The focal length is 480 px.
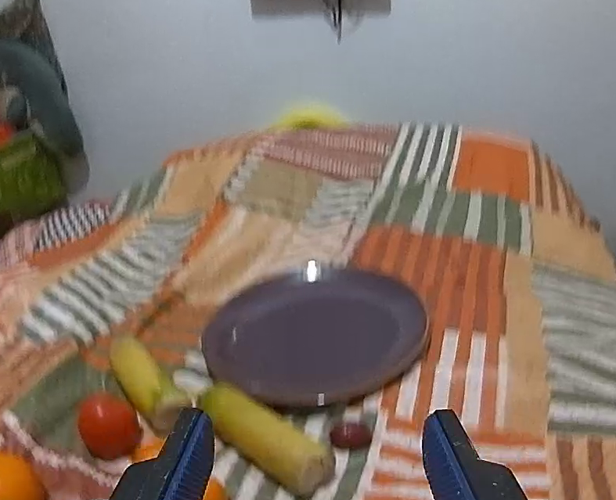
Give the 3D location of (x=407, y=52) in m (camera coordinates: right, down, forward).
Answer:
(0.289, -0.591, 1.334)

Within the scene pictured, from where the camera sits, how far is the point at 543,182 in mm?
670

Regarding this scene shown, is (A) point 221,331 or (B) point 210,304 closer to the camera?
(A) point 221,331

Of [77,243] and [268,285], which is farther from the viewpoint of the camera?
[77,243]

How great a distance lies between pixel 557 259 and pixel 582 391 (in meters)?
0.26

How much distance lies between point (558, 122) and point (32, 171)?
177.4 cm

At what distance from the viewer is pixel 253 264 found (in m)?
0.56

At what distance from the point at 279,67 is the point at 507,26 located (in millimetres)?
704

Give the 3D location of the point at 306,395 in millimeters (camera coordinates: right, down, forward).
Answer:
(-1, 103, 334)

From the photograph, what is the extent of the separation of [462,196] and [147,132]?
1.31 m

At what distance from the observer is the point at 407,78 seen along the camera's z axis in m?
1.37

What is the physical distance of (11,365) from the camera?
418 millimetres

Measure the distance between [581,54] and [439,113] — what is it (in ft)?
1.61

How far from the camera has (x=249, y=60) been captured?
144.6cm

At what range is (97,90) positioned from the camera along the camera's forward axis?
5.186 feet

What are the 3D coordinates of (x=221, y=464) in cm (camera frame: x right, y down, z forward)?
(-5.8, 14.0, 29.3)

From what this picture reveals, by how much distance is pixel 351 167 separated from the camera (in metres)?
0.72

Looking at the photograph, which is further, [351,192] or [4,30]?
[4,30]

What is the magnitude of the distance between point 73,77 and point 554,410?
1813mm

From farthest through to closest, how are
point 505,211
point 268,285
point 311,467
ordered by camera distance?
point 505,211
point 268,285
point 311,467

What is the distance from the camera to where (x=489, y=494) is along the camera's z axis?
2.98 inches

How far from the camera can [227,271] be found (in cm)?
53.8

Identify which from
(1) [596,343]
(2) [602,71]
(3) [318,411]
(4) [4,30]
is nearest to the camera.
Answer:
(3) [318,411]
